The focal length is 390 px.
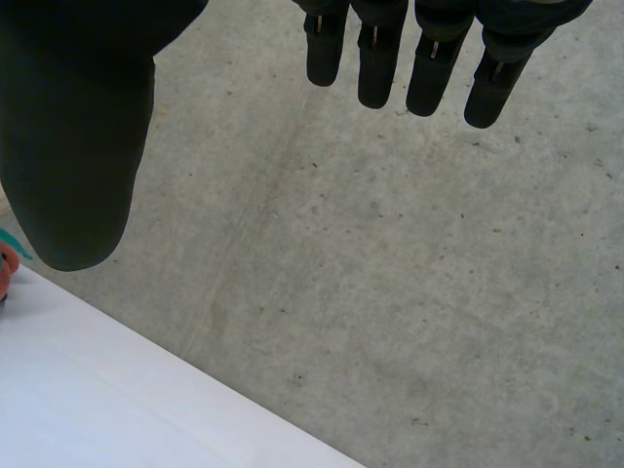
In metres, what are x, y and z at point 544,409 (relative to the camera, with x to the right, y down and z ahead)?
(0.366, 0.278, 0.590)

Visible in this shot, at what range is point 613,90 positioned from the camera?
600 mm

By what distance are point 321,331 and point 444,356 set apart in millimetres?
206

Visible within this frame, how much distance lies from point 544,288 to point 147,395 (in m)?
0.62

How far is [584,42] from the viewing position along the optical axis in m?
0.61

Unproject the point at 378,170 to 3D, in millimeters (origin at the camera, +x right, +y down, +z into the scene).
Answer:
(121, -105, 664)

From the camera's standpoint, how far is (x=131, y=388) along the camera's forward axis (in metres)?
0.55

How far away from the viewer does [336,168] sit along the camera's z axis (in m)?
0.68

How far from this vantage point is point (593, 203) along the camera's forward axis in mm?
595

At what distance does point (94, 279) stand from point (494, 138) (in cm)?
78.5

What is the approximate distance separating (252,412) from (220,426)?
3.37 inches

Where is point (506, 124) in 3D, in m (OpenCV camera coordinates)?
(0.325, -0.175, 0.627)

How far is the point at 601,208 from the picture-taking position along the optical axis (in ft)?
1.94

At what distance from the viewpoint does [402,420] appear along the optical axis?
63.0 cm

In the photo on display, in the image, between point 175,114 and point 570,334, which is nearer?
point 570,334

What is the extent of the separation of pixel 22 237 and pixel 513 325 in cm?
95.6

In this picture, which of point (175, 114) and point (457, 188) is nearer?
point (457, 188)

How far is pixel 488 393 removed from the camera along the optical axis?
23.88 inches

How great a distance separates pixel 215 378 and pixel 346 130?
1.660 feet

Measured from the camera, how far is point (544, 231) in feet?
1.99
